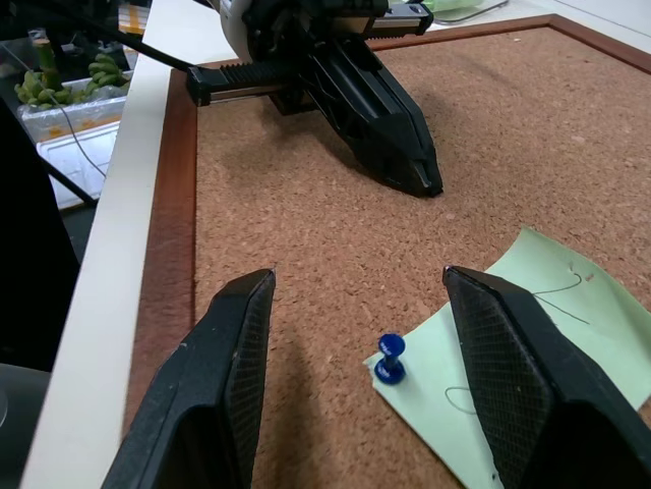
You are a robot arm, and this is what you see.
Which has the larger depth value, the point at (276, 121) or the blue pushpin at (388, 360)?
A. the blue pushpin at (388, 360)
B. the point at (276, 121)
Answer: B.
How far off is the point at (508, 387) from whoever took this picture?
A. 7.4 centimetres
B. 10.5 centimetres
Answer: A.
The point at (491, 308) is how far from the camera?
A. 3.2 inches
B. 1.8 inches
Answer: A.
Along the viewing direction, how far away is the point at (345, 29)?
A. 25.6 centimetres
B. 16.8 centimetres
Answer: B.
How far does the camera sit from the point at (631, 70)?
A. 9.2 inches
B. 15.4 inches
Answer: A.
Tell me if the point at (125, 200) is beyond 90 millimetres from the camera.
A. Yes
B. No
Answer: A.
